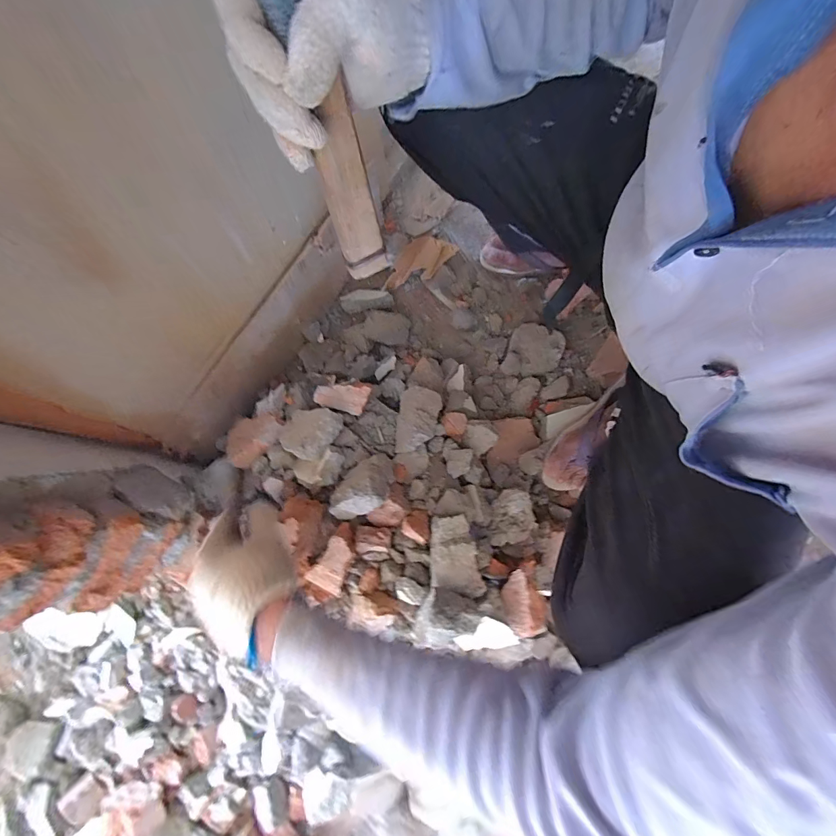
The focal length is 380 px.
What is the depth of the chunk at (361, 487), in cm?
46.1
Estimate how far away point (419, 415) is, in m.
0.520
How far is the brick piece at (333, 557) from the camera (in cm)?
45.3
